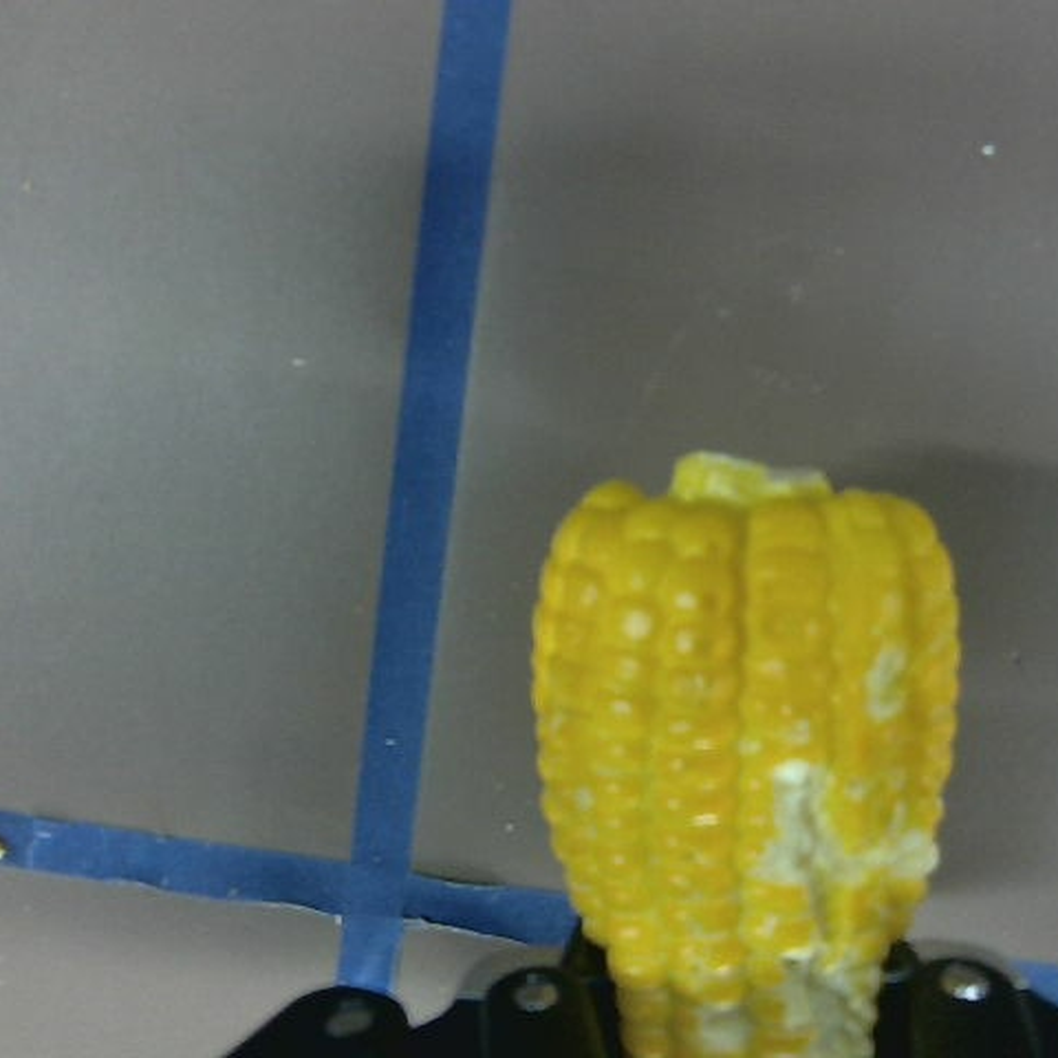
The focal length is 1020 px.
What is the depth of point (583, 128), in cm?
15.7
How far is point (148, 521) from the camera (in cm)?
16.6
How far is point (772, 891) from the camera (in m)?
0.11
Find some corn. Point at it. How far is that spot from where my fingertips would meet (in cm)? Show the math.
Where the fingertips would meet: pixel (717, 899), depth ≈ 16.0 cm
Corn: pixel (748, 651), depth ≈ 10.7 cm
Ahead = object depth - fingertip depth = 10.7 - 16.0 = -5.3 cm
Right of the fingertips ≈ -0.1 cm
Down from the fingertips ≈ -4.5 cm
Straight-line distance = √(ahead² + right² + down²) = √((-5.3)² + (-0.1)² + (-4.5)²) = 7.0 cm
